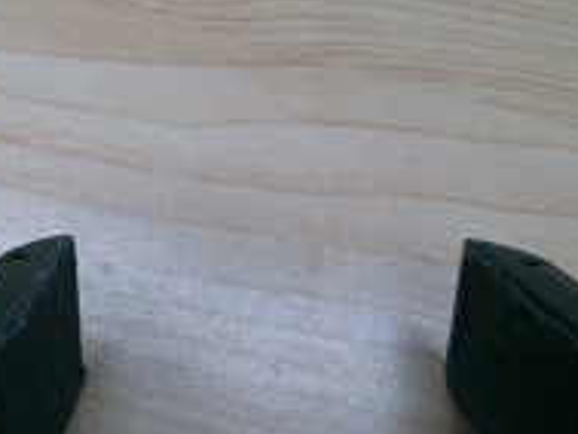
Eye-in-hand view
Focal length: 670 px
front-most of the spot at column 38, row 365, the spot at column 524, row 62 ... the spot at column 38, row 365
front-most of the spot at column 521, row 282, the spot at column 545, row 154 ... the spot at column 521, row 282
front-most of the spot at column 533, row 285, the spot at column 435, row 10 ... the spot at column 533, row 285
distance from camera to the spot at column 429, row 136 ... 14 centimeters
